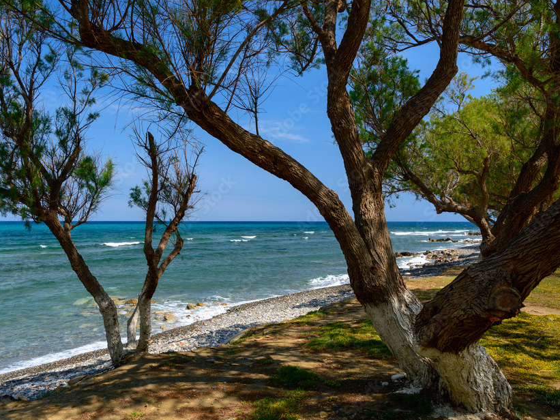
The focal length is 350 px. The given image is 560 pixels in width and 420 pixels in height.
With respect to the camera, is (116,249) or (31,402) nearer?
(31,402)

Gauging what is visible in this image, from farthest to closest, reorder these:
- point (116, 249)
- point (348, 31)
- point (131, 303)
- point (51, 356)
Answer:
1. point (116, 249)
2. point (131, 303)
3. point (51, 356)
4. point (348, 31)

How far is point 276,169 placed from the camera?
3.45 metres

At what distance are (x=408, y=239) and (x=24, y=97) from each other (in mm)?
50413

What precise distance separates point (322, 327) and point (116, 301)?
9902mm

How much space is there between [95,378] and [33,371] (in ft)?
13.2

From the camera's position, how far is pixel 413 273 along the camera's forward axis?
730 inches

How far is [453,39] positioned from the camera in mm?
3817

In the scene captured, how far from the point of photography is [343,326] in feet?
23.4

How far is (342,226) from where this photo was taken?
3393mm

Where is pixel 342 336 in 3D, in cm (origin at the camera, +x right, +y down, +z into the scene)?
(113, 230, 633)

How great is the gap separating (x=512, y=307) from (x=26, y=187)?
19.6 feet

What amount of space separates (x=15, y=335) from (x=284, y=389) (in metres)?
9.98

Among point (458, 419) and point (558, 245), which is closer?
point (558, 245)

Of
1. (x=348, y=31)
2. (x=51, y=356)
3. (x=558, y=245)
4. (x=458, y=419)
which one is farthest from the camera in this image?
(x=51, y=356)

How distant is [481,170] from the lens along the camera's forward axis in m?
9.46

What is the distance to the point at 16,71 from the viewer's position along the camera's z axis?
16.3 feet

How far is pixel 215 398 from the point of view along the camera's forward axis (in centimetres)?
368

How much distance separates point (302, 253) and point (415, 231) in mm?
52352

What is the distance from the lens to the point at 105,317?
565 centimetres

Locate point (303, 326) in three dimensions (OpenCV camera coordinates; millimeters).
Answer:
(505, 2621, 7758)

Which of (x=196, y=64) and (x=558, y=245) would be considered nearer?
(x=558, y=245)

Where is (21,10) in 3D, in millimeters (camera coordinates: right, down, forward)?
(-2595, -2001, 3345)
